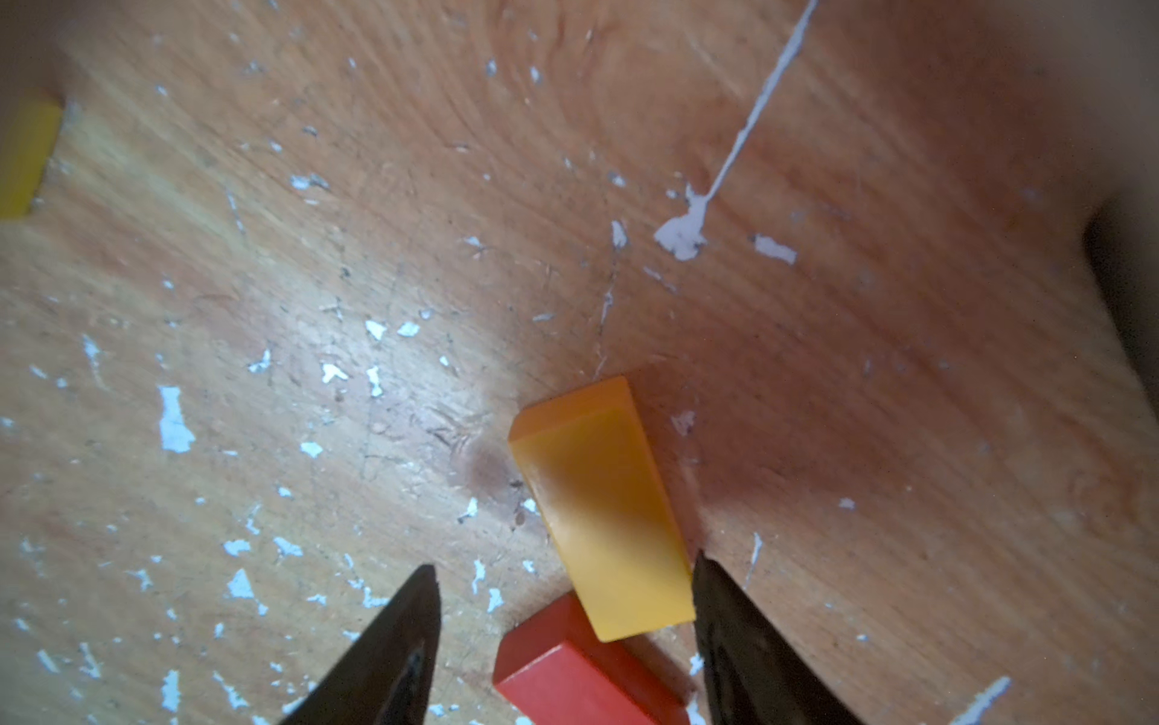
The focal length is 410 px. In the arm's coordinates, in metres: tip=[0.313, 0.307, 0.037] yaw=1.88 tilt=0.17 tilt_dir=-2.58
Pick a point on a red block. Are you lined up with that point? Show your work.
Red block: at (565, 671)
Where the gripper would land: (571, 566)
Error right in the picture ≈ -0.002 m
Error up in the picture ≈ -0.035 m
Picture right, in the arm's axes = (cos(yaw), sin(yaw)) = (cos(1.88), sin(1.88)) = (-0.304, 0.953)
Picture up, in the arm's axes = (-sin(yaw), cos(yaw)) = (-0.953, -0.304)
Move = error right · picture right + error up · picture up = -0.002 · (-0.304, 0.953) + (-0.035) · (-0.953, -0.304) = (0.034, 0.009) m
Target = tip + move = (0.313, 0.307) + (0.034, 0.009) = (0.347, 0.316) m
Distance to move = √(0.034² + 0.009²) = 0.035 m
Lined up (within 0.02 m)? 0.035 ≥ 0.02, so no
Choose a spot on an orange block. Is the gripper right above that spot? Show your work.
Orange block: at (602, 508)
Where the gripper would land: (571, 566)
Error right in the picture ≈ 0.007 m
Error up in the picture ≈ 0.016 m
Picture right, in the arm's axes = (cos(yaw), sin(yaw)) = (cos(1.88), sin(1.88)) = (-0.304, 0.953)
Picture up, in the arm's axes = (-sin(yaw), cos(yaw)) = (-0.953, -0.304)
Move = error right · picture right + error up · picture up = 0.007 · (-0.304, 0.953) + 0.016 · (-0.953, -0.304) = (-0.017, 0.002) m
Target = tip + move = (0.313, 0.307) + (-0.017, 0.002) = (0.296, 0.309) m
Distance to move = √((-0.017)² + 0.002²) = 0.017 m
Lined up (within 0.02 m)? 0.017 < 0.02, so yes
